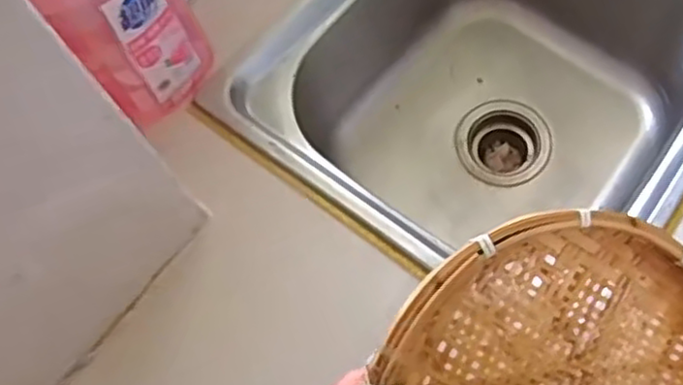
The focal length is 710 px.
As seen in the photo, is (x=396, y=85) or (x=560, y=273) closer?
(x=560, y=273)

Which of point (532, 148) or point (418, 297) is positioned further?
point (532, 148)

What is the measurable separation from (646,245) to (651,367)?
9.2cm

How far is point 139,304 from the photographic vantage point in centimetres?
59.5

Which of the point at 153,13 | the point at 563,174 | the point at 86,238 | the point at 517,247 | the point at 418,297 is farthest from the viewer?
the point at 563,174

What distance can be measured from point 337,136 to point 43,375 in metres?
0.353

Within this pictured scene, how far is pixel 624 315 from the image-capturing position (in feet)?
1.555

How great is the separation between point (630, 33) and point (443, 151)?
268 mm

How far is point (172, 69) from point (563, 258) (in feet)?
1.190

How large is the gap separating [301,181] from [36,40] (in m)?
0.274

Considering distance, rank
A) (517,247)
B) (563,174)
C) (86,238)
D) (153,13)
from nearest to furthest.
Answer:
(517,247) < (86,238) < (153,13) < (563,174)

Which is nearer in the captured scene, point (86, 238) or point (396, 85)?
point (86, 238)

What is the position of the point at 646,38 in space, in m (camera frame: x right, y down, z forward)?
(0.346, -0.175, 0.754)

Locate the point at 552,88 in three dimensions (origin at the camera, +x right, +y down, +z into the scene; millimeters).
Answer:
(256, -125, 829)

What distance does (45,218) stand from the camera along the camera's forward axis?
466 millimetres

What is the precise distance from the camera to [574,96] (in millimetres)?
821

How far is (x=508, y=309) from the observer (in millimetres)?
451

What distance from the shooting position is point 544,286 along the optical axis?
45.4 centimetres

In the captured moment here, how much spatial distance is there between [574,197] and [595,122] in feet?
0.314

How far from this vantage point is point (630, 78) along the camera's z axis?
80.1 centimetres

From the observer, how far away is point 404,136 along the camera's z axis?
86.9cm

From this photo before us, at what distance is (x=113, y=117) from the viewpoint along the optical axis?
18.07 inches

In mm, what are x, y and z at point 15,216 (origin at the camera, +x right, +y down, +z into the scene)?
(-176, 12, 444)
